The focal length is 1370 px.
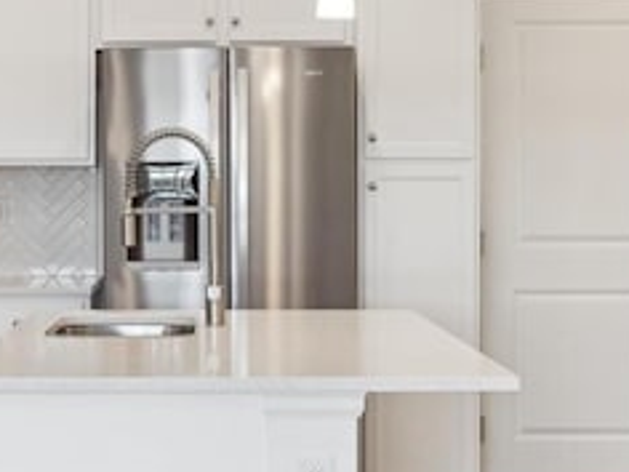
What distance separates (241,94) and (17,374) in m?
1.62

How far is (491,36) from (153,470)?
3350 millimetres

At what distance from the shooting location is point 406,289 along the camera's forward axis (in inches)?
205

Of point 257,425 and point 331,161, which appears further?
point 331,161

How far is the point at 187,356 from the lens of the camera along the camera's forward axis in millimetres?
2960

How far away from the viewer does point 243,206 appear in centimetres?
489

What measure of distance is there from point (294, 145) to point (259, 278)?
1.62ft

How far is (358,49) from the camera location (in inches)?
202

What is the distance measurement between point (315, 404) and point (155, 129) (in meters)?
2.32

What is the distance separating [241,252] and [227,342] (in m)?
1.71

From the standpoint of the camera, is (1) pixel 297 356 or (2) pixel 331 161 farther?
(2) pixel 331 161

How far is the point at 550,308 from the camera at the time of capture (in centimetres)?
572

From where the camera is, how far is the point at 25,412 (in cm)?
273

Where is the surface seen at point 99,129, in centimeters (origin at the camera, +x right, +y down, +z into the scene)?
(-77, -38, 490)

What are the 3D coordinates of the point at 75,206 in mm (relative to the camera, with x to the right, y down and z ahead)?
(-964, -118, 5486)

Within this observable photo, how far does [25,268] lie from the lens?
547cm

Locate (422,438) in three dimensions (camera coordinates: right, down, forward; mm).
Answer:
(396, 752, 5164)

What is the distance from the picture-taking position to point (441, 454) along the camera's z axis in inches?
203

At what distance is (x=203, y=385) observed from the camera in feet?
8.73

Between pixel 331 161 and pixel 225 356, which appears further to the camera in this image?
pixel 331 161

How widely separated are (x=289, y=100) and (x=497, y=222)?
3.94 ft
